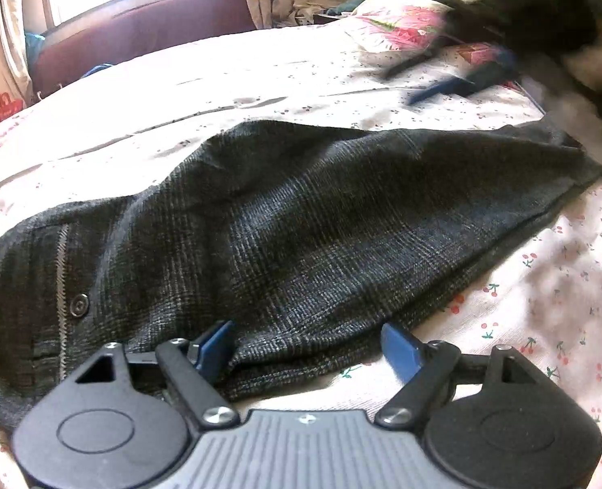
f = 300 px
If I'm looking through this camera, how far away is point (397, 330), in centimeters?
11.8 cm
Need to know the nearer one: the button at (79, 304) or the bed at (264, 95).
The button
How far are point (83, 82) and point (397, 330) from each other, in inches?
44.9 in
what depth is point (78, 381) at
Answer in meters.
0.064 m
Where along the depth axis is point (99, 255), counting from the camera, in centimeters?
16.1 cm
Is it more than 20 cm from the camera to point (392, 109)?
Yes
